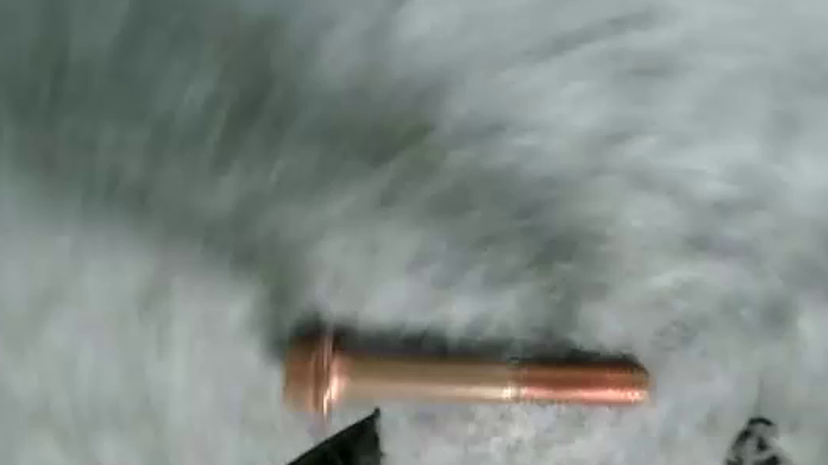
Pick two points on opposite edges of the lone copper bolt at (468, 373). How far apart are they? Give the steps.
Physical size ≈ 7.7 cm
Opposite edges: (286, 373), (646, 373)
Size in pixels = 646 - 286 = 360 px
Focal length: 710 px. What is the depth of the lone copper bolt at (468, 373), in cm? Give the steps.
Distance from the camera = focal length · physical size / size in pixels = 710 · 7.7 / 360 = 15.2 cm
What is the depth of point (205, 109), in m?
0.139
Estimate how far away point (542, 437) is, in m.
0.163
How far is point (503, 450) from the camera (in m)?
0.165
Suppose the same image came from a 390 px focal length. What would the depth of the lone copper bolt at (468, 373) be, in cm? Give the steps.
Distance from the camera = focal length · physical size / size in pixels = 390 · 7.7 / 360 = 8.3 cm
